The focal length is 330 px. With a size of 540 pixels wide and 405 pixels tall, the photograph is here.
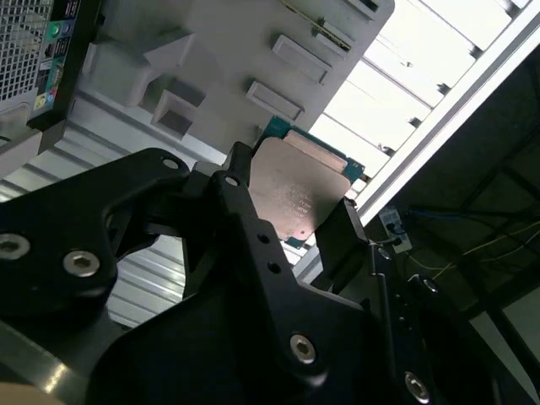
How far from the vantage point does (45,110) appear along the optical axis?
324mm

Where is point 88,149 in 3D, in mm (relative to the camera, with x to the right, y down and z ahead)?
(-206, -58, 378)

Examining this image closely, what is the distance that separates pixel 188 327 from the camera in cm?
6.4

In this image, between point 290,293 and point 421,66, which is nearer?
point 290,293

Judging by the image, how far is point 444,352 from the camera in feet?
0.307

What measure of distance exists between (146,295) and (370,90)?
420mm

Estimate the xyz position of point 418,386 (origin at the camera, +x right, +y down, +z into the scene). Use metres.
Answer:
(0.030, 0.038, 0.067)

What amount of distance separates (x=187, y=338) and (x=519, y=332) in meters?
1.519

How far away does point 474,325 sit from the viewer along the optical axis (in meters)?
1.608

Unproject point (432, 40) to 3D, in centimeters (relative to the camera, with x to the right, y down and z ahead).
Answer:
(15.2, -14.8, 30.7)

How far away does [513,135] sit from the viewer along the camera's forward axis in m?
1.155

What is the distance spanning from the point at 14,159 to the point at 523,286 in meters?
1.530

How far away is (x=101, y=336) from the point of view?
0.058m

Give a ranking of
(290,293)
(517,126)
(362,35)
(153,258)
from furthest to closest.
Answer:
(517,126) → (153,258) → (362,35) → (290,293)

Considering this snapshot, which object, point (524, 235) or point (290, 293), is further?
point (524, 235)

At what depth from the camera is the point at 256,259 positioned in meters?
0.076

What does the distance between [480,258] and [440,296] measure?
1.617m

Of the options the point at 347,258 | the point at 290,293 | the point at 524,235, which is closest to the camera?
the point at 290,293

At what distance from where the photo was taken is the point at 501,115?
1125mm

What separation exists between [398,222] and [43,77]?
130.7 centimetres

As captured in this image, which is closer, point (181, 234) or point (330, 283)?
point (181, 234)

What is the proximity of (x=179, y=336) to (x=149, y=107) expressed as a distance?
0.326 metres

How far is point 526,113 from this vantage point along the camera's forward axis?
1117 millimetres
